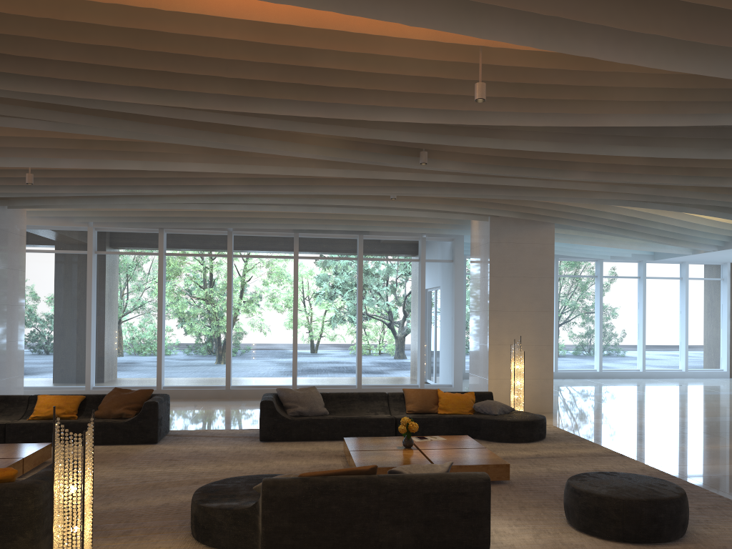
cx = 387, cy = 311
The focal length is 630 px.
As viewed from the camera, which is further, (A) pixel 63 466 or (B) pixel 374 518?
(B) pixel 374 518

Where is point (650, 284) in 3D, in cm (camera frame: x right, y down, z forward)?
(790, -79, 1910)

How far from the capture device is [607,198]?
9.25m

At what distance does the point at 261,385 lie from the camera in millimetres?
13501

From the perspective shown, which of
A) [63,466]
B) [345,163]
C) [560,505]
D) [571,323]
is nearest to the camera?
[63,466]

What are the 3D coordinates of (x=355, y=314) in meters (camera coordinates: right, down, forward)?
(-0.71, 0.07, 13.86)

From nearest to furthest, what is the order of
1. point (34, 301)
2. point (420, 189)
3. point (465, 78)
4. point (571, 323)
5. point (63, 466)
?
1. point (63, 466)
2. point (465, 78)
3. point (420, 189)
4. point (34, 301)
5. point (571, 323)

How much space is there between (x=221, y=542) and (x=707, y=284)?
18563mm

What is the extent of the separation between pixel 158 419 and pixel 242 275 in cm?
550

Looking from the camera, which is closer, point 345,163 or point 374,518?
point 374,518

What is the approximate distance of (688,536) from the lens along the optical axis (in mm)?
5075

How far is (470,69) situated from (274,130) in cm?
229

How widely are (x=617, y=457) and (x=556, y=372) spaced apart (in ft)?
34.8

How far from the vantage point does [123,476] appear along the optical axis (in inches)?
266

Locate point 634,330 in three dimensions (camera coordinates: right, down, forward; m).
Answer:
(7.39, 0.59, 19.01)

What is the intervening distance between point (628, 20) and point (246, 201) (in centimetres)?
698

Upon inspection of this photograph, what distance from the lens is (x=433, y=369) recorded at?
46.3 ft

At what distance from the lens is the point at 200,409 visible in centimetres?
1172

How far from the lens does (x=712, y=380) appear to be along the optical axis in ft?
60.1

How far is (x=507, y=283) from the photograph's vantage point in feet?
38.1

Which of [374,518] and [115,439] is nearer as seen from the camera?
[374,518]

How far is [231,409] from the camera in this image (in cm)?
1167

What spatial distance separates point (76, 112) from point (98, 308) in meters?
8.06
